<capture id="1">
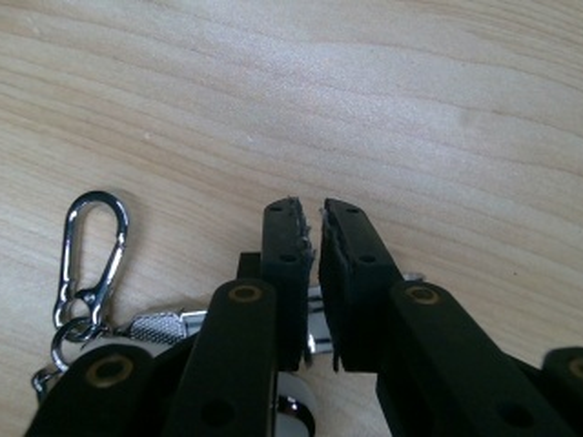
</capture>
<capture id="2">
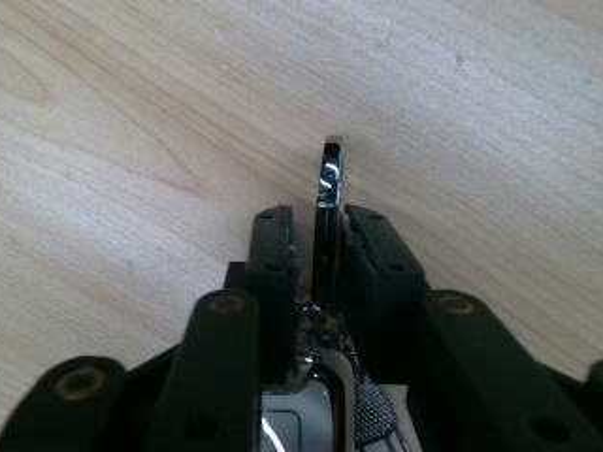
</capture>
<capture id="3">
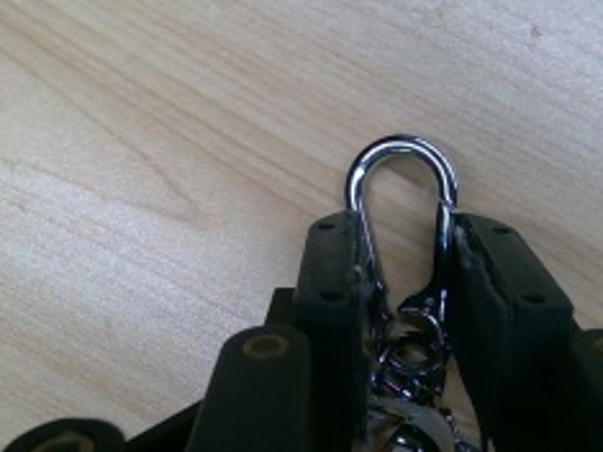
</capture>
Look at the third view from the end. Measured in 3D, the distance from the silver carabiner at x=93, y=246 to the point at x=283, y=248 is 3 inches.
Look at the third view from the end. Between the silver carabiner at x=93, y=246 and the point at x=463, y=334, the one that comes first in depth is the point at x=463, y=334.
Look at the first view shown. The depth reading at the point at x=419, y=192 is 5 inches.
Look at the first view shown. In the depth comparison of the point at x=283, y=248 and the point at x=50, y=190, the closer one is the point at x=283, y=248.
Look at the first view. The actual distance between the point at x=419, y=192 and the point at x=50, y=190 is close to 5 inches.
